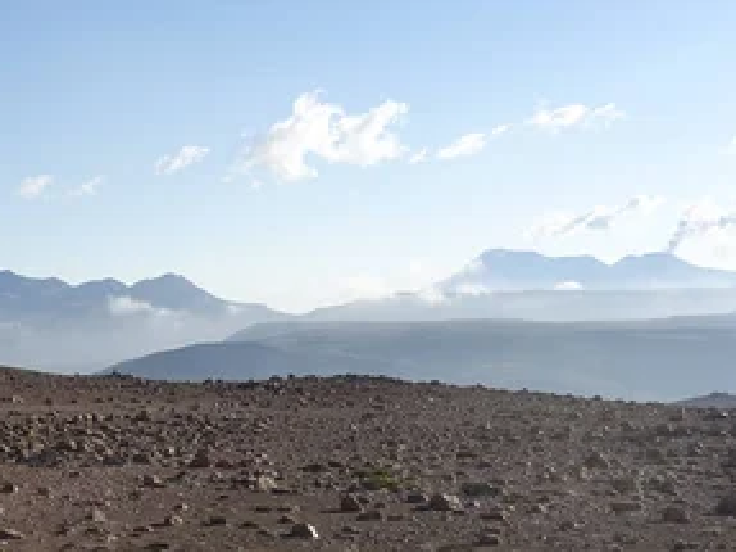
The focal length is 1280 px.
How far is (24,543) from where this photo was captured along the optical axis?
36.2ft

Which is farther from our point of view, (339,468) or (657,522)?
(339,468)

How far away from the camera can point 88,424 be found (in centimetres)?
2102

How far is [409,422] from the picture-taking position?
24087 mm

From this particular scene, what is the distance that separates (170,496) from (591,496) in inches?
185

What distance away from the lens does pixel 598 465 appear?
1761 centimetres

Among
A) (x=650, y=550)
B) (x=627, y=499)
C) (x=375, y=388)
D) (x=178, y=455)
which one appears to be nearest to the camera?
(x=650, y=550)

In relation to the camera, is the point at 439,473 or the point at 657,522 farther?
the point at 439,473

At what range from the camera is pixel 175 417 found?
23340mm

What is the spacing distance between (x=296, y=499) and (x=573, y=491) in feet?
10.6

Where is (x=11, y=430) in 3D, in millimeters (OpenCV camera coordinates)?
(-5495, 2386, 19360)

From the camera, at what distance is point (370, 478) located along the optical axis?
15589 millimetres

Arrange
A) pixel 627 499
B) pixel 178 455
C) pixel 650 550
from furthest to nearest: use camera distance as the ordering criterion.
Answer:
pixel 178 455 > pixel 627 499 > pixel 650 550

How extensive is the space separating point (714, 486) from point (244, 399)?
48.5ft

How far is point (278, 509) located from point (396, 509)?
1.23 metres

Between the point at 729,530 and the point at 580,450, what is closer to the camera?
the point at 729,530

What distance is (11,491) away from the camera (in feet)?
45.5

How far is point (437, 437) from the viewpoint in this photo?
21203mm

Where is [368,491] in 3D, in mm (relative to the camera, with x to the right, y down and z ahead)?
(-6, 2452, 14697)

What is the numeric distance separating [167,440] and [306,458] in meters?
2.54

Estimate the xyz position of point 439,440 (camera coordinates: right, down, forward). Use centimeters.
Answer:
(113, 263, 2081)

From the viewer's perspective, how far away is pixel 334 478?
52.0 feet

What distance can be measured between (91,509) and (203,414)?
11.3 m
